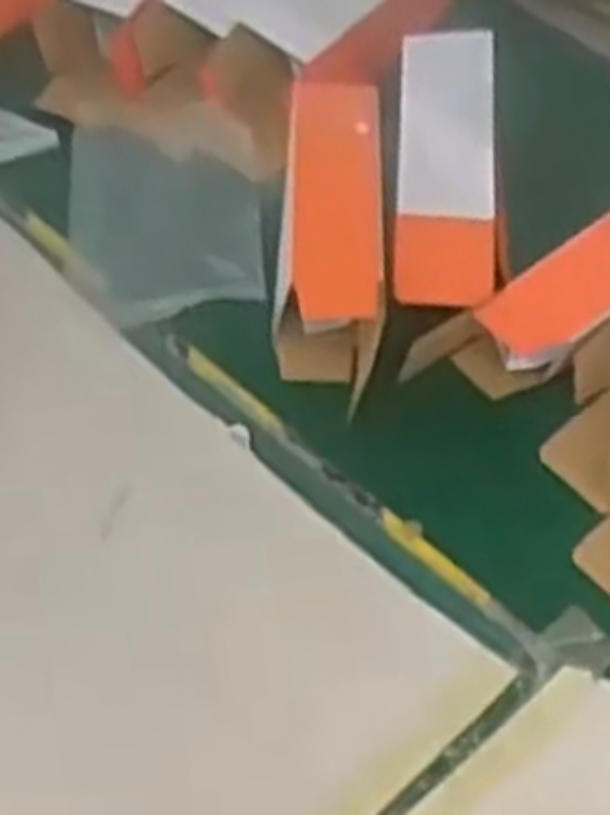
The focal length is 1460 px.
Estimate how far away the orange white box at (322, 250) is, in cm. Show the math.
Endpoints: (372, 84), (348, 419)
Real size ≈ 21.3 cm
Size in pixels = √((372 - 348)² + (419 - 84)²) = 336 px
Distance from the camera = focal length × real size / size in pixels = 1460 × 21.3 / 336 = 92.6 cm
